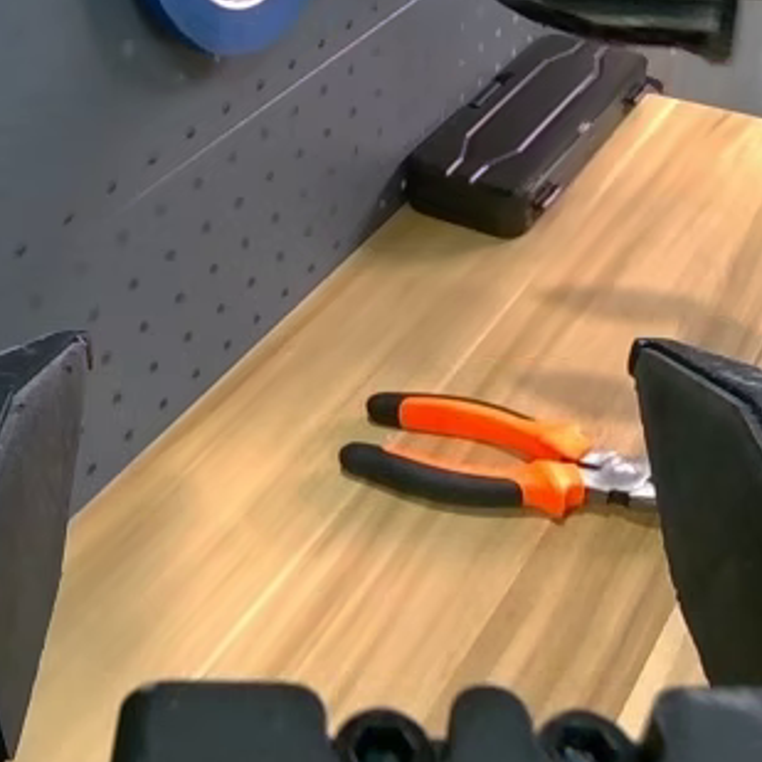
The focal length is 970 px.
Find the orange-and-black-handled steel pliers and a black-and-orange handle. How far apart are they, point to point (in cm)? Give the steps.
Orange-and-black-handled steel pliers: at (563, 474), depth ~ 39.9 cm
Black-and-orange handle: at (477, 420), depth ~ 43.3 cm
Offset in the image plane ~ 3.5 cm
Depth offset = 43.3 - 39.9 = 3.4 cm
Straight-line distance = sqrt(offset in the image plane**2 + depth offset**2) = sqrt(3.5**2 + 3.4**2) = 4.9 cm
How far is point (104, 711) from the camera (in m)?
0.361
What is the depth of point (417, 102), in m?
0.575
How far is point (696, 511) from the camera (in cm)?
10.4
